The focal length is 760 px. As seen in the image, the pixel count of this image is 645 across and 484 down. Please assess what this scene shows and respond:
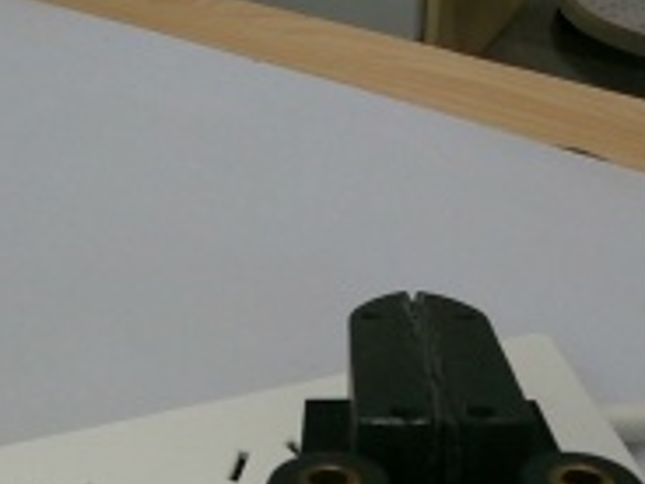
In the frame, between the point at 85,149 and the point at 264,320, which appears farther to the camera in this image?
the point at 85,149

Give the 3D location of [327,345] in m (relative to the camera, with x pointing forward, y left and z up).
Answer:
(0.220, -0.002, -0.030)

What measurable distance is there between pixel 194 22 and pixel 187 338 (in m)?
0.266

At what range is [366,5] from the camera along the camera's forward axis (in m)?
1.460

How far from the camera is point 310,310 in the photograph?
9.17 inches

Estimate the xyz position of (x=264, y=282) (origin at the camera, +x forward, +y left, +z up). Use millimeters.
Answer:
(243, 18, -13)

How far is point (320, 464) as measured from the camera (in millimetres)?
74

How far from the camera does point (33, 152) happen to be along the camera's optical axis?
0.304 metres

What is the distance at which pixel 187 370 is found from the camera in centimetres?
21.4

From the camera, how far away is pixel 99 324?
0.751 ft

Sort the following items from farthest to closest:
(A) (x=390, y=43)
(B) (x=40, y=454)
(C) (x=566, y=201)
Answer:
(A) (x=390, y=43) > (C) (x=566, y=201) > (B) (x=40, y=454)

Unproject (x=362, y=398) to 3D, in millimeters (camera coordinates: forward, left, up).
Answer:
(82, -4, -17)

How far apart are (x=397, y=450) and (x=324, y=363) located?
13.8 cm

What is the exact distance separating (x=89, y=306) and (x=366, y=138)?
13.0 cm

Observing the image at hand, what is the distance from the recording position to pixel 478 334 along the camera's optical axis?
9.8 cm

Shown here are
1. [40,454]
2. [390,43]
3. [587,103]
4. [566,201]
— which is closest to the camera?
[40,454]

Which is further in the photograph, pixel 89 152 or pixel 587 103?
pixel 587 103

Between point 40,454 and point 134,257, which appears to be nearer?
point 40,454

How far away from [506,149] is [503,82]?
96mm

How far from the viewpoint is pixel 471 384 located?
0.276 ft

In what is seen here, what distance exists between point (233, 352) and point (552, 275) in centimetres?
10.5

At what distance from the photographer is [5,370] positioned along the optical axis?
215mm
